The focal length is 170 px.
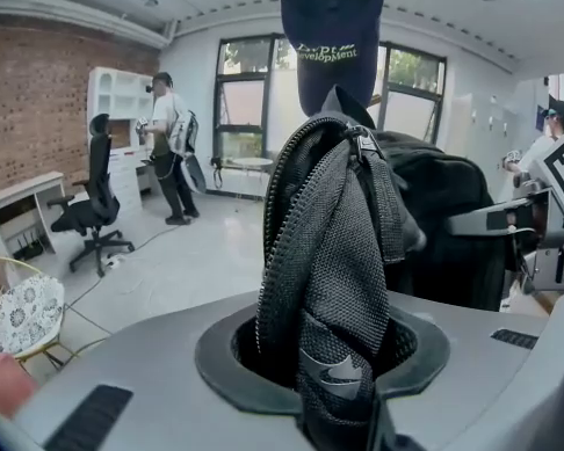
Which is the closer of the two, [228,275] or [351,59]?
[351,59]

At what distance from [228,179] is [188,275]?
5.516 feet

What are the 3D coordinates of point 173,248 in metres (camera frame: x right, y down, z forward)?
(-1.015, 0.233, 1.583)

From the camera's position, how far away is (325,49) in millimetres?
153

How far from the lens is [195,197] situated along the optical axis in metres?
2.689

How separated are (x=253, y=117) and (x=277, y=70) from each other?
31.60 inches

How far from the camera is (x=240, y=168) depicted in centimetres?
263.0

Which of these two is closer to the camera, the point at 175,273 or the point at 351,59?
the point at 351,59

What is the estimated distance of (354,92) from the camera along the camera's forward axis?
18.5cm

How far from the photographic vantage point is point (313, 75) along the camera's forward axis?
0.187 metres

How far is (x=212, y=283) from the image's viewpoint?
4.168ft

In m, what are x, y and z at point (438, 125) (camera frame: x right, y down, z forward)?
(2.248, -1.430, 1.675)

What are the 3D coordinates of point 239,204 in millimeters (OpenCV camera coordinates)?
(-607, -289, 2509)

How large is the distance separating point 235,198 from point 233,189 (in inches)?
5.61

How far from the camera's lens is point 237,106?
2382 millimetres

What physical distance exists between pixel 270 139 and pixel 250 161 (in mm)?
702

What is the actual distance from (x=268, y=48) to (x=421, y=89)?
7.674 ft

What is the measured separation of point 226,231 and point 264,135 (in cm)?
152.5

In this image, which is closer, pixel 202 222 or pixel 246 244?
pixel 246 244

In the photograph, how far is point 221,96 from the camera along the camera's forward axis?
2352mm

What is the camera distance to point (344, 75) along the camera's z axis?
16.9cm
